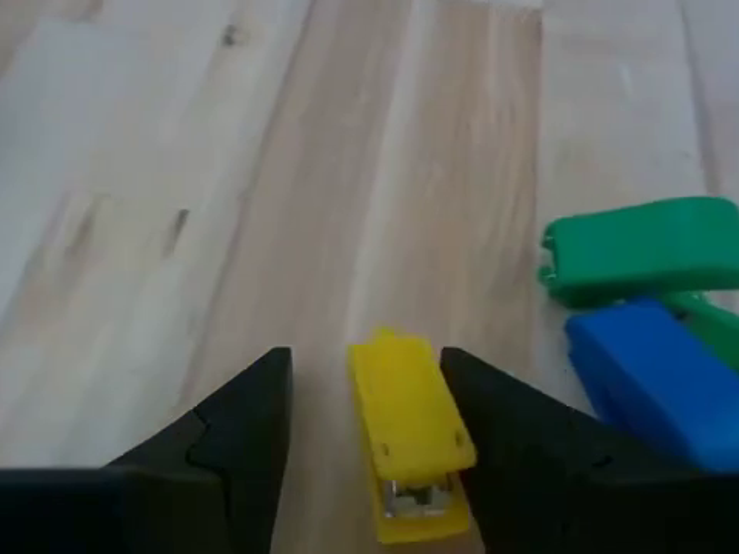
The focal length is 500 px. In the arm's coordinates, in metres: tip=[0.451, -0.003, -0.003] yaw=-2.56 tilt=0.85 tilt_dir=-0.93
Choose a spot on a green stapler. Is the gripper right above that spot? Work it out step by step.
Green stapler: pixel (650, 245)
Spot straight below the gripper: (369, 368)
Offset right in the image ~ 0.060 m
Offset up in the image ~ 0.020 m
Image right, in the arm's axes = (cos(yaw), sin(yaw)) = (cos(-2.56), sin(-2.56)) = (-0.836, -0.549)
Image up, in the arm's axes = (-sin(yaw), cos(yaw)) = (0.549, -0.836)
Move = offset right * image right + offset up * image up = 0.060 * (-0.836, -0.549) + 0.020 * (0.549, -0.836) = (-0.039, -0.050) m
New position = tip + move = (0.451, -0.003) + (-0.039, -0.050) = (0.412, -0.053) m
Length of the move = sqrt((-0.039)**2 + (-0.050)**2) = 0.063 m
Lined up (within 0.02 m)? 0.063 >= 0.02, so no
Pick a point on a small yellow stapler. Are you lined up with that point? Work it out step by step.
Small yellow stapler: pixel (410, 439)
Spot straight below the gripper: (369, 368)
Offset right in the image ~ 0.007 m
Offset up in the image ~ -0.019 m
Image right, in the arm's axes = (cos(yaw), sin(yaw)) = (cos(-2.56), sin(-2.56)) = (-0.836, -0.549)
Image up, in the arm's axes = (-sin(yaw), cos(yaw)) = (0.549, -0.836)
Move = offset right * image right + offset up * image up = 0.007 * (-0.836, -0.549) + (-0.019) * (0.549, -0.836) = (-0.016, 0.012) m
New position = tip + move = (0.451, -0.003) + (-0.016, 0.012) = (0.435, 0.009) m
Length of the move = sqrt((-0.016)**2 + 0.012**2) = 0.02000 m
Lined up (within 0.02 m)? 0.02000 >= 0.02, so no
